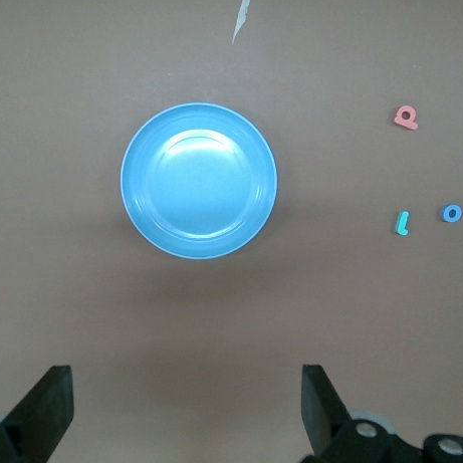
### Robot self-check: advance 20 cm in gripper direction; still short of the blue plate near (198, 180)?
yes

